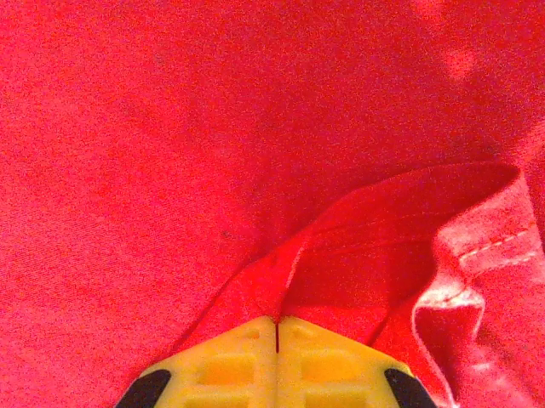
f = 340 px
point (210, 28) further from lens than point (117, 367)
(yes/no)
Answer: No
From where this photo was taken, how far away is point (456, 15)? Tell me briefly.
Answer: Depth: 6.8 cm.
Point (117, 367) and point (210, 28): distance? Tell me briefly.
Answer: approx 11.8 cm
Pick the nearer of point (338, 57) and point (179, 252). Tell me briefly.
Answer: That's point (338, 57).
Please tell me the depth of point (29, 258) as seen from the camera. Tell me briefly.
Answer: It's 10.5 cm away.
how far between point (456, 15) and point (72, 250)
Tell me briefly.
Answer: About 11.7 cm, straight-line.
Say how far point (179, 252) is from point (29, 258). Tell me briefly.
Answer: It's about 5.1 cm.
